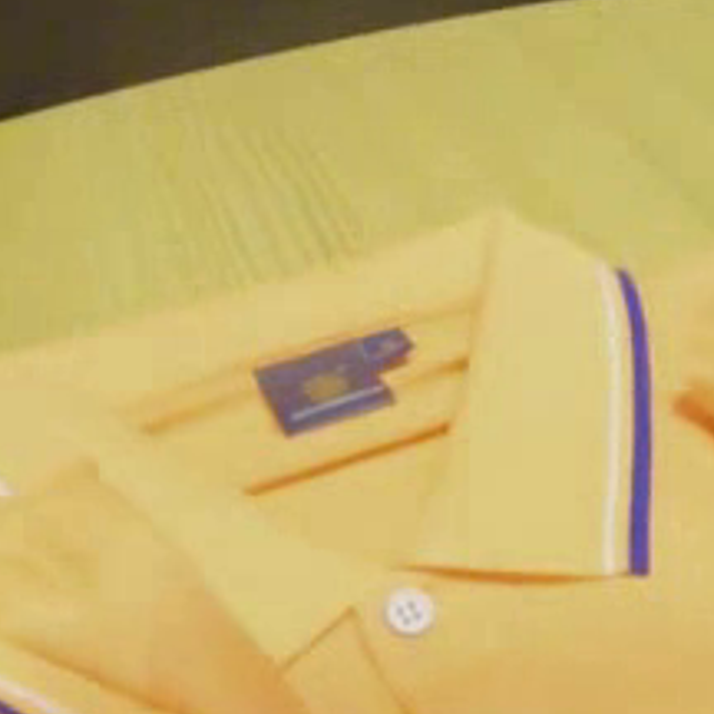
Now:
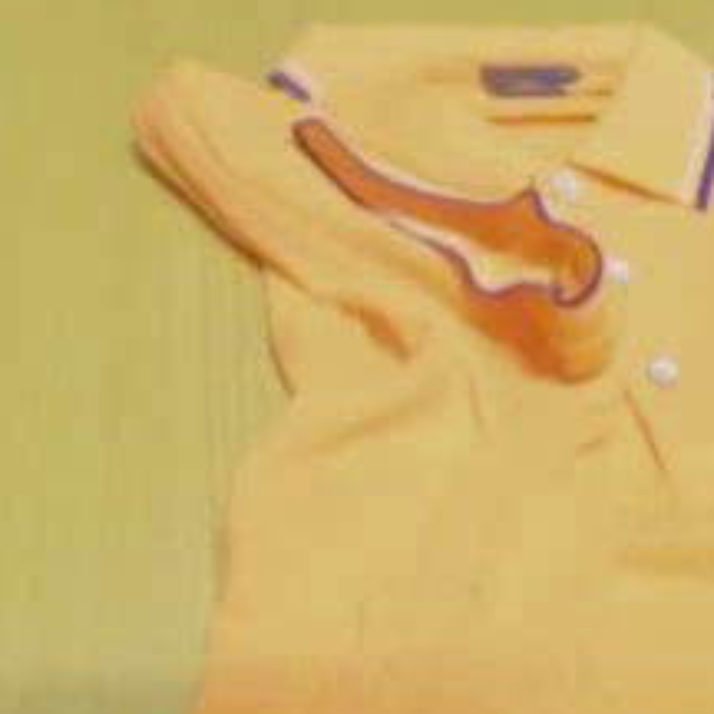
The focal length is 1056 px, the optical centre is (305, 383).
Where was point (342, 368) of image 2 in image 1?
out of view
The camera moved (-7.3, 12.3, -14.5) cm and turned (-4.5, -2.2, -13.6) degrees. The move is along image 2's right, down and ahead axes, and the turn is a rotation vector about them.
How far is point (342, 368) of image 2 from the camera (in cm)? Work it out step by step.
Match in image 1: out of view, so can't triangulate
Estimated depth ≈ 29.5 cm
